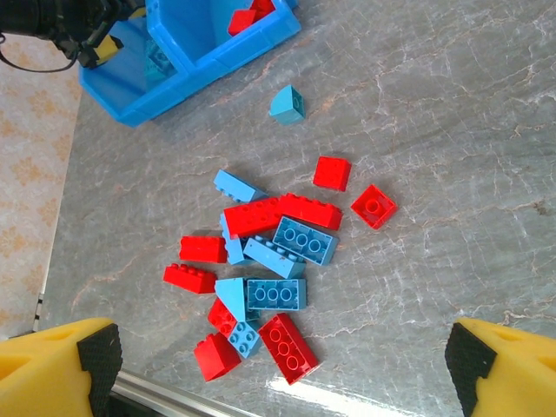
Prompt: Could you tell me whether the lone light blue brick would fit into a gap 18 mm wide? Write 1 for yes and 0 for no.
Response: 0

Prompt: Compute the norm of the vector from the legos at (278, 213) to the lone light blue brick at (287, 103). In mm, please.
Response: 126 mm

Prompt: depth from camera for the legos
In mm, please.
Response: 382 mm

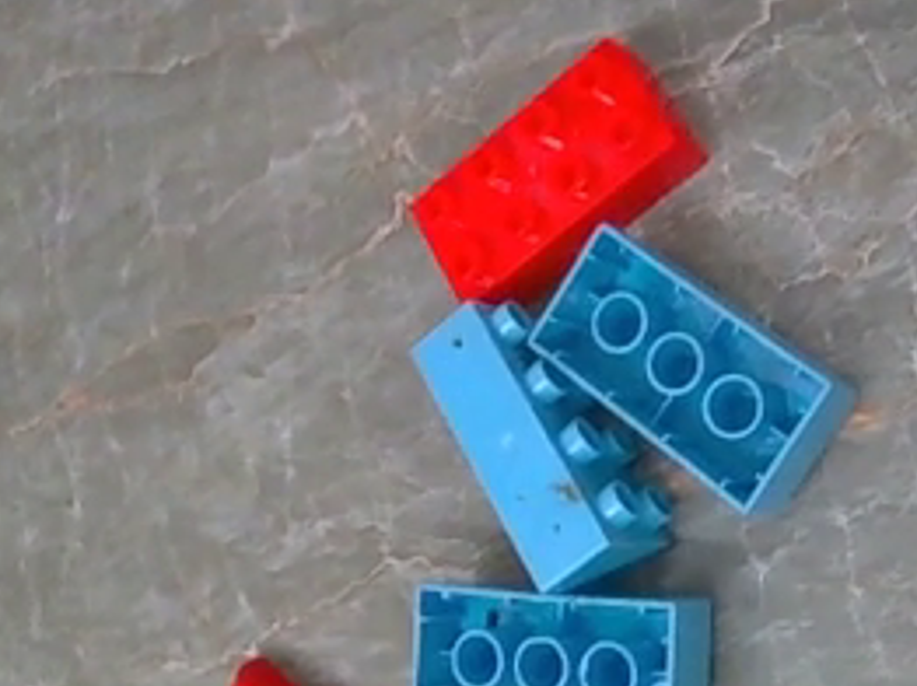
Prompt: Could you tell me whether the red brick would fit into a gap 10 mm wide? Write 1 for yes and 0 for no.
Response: 0

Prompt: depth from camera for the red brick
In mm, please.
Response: 307 mm

